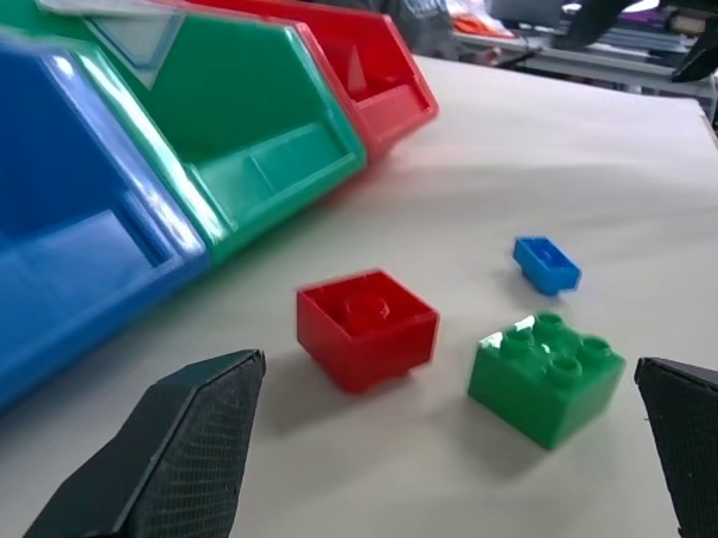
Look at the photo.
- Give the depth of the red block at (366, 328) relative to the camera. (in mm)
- Its depth is about 165 mm.
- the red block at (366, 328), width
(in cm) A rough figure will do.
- Probably around 4 cm.
